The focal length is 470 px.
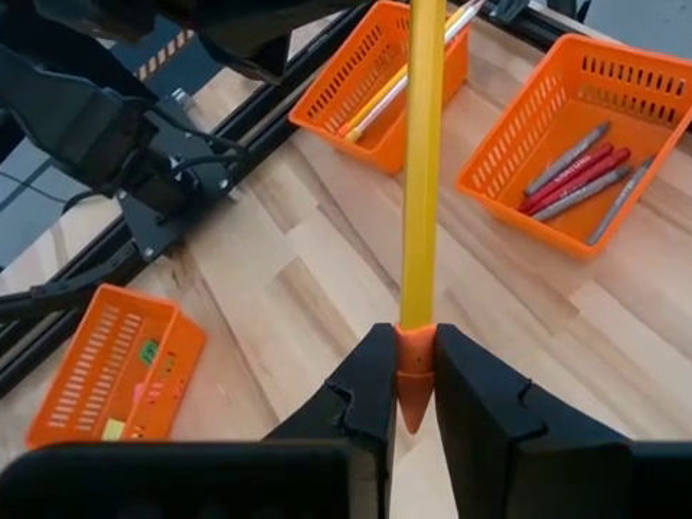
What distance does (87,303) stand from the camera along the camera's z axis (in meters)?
0.511

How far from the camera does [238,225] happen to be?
49.6 centimetres

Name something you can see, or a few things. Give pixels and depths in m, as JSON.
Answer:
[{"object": "long yellow pencil", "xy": [423, 172], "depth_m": 0.097}]

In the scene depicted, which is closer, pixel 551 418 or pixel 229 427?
pixel 551 418

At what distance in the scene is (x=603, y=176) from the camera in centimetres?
34.5

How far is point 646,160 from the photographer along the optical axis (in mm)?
330

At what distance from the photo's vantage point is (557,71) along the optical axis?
1.178ft

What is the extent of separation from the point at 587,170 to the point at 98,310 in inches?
17.63

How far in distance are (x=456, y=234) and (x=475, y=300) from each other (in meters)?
0.061

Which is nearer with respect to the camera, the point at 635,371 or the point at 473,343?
the point at 473,343

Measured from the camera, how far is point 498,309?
0.344 m

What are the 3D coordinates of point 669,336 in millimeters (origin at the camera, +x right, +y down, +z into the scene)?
(210, 50, 289)

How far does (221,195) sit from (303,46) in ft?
0.698

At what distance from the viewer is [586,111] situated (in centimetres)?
37.2

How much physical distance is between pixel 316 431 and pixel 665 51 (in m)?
1.583

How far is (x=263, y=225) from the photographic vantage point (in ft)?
1.578

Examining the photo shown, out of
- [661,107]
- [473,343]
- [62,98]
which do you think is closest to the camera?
[473,343]

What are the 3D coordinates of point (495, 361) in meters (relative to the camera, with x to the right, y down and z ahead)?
(0.027, 0.018, 0.083)
